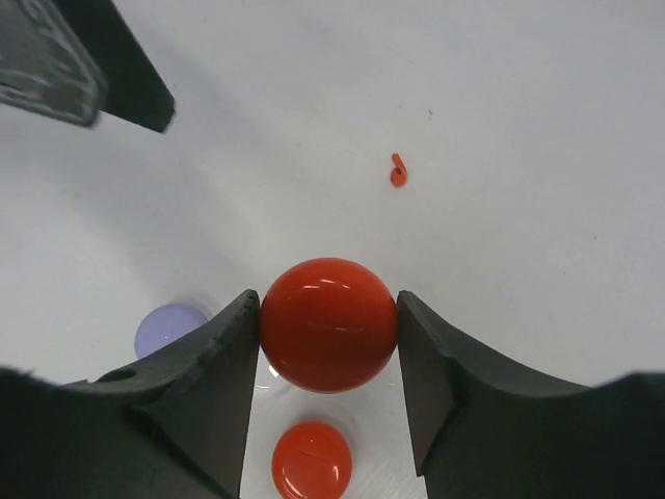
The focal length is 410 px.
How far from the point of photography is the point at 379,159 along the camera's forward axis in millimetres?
342

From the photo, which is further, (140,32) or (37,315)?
(140,32)

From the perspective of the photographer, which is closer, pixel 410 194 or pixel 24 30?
pixel 24 30

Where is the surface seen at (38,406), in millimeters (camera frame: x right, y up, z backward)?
(-29, -15, -39)

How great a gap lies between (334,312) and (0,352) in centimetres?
28.5

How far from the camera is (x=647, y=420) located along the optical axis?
0.122 ft

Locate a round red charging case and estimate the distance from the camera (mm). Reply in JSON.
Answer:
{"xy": [328, 323], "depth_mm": 131}

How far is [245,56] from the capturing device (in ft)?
1.27

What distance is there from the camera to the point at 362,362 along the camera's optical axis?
0.438 ft

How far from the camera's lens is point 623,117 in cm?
35.9

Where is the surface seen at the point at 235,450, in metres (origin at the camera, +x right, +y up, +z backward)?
(-0.026, -0.053, -0.107)

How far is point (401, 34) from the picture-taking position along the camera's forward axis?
39.7 centimetres

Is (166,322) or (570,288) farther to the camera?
(570,288)

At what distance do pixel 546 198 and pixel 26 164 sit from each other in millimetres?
437

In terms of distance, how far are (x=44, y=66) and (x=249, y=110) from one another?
0.939ft

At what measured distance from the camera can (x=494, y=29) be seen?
0.40m

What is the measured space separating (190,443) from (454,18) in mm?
456

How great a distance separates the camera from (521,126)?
1.167ft
